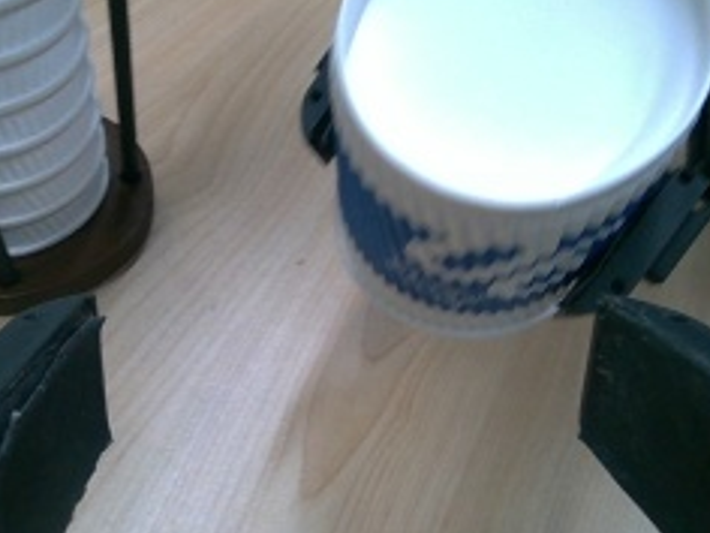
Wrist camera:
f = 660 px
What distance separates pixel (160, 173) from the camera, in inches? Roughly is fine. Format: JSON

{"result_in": 11}

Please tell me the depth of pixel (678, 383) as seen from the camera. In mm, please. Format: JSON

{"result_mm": 83}

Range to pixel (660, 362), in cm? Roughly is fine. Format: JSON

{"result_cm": 9}

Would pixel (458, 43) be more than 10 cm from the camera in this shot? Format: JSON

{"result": true}

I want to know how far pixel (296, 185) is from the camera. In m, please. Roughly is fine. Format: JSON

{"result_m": 0.28}

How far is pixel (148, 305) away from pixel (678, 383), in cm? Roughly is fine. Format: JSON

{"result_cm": 19}

